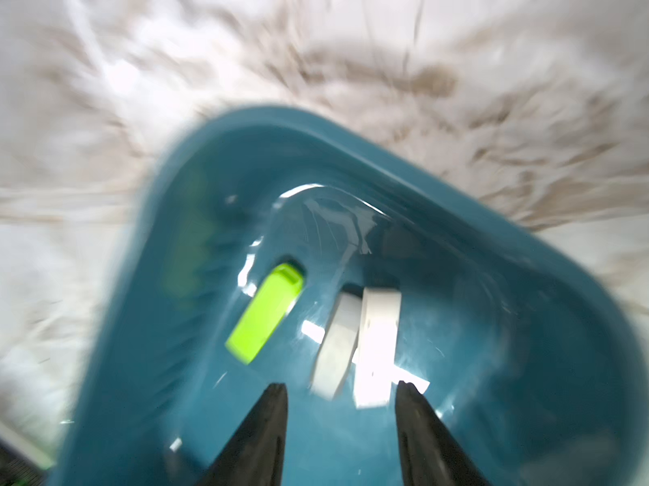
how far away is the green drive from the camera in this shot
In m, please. ~0.152 m
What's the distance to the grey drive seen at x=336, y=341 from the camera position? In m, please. ~0.144 m
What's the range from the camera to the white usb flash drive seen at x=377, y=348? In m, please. ~0.136 m
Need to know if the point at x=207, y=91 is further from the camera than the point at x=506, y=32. yes
